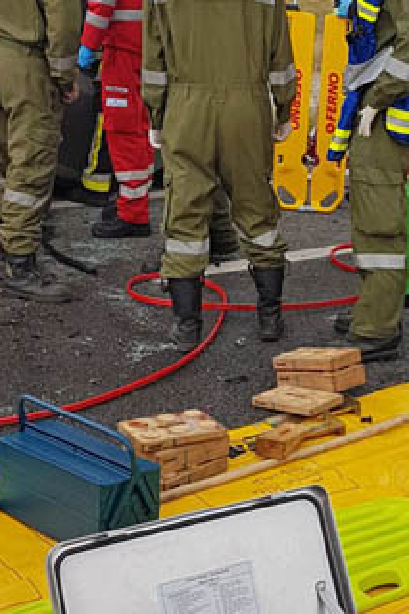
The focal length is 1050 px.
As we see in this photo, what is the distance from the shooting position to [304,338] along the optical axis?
595cm

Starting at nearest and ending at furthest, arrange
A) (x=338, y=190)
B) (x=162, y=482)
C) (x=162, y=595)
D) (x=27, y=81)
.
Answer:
(x=162, y=595) → (x=162, y=482) → (x=27, y=81) → (x=338, y=190)

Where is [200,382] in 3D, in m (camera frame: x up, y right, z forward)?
(-0.38, -0.02, 5.27)

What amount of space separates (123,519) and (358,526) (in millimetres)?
902

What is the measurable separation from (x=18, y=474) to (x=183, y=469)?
67cm

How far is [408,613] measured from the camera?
3.36 m

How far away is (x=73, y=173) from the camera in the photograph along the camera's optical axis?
8557mm

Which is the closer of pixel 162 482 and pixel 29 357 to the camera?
pixel 162 482

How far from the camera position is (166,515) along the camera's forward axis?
3906 millimetres

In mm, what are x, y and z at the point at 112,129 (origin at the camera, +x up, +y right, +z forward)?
(1245, -647, 7390)

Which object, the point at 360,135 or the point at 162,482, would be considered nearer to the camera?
the point at 162,482

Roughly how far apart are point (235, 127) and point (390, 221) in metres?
0.95

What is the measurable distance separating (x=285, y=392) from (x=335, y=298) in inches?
73.7

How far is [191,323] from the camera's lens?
5.69 m

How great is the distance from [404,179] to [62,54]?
2.16 metres

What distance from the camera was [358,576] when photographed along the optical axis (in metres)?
3.49

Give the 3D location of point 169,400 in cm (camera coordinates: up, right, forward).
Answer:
(-45, -17, 504)

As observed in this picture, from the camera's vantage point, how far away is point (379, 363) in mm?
5651

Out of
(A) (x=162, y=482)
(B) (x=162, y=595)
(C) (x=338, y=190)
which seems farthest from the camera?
(C) (x=338, y=190)

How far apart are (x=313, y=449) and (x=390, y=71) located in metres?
2.00

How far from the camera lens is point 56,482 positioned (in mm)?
3614

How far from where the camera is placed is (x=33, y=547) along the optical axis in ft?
12.1

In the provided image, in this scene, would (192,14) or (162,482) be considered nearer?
(162,482)
